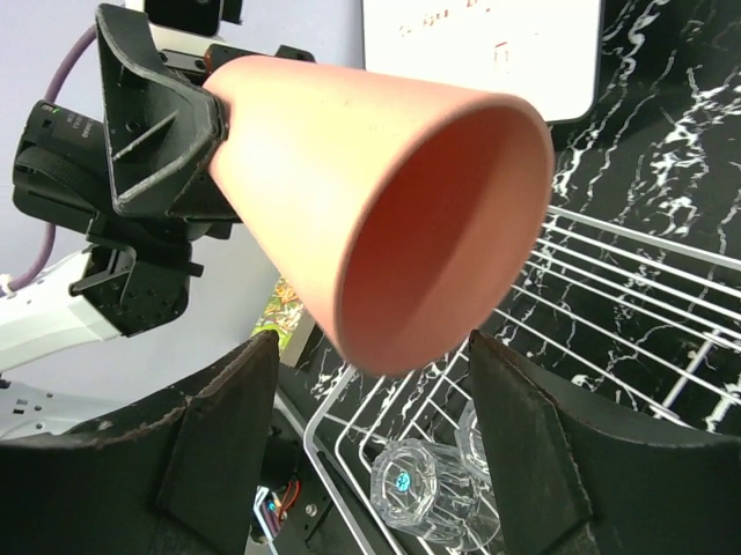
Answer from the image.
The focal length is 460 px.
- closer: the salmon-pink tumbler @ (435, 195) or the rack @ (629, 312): salmon-pink tumbler
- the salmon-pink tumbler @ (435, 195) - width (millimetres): 106
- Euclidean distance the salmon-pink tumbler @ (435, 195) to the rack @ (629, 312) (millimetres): 316
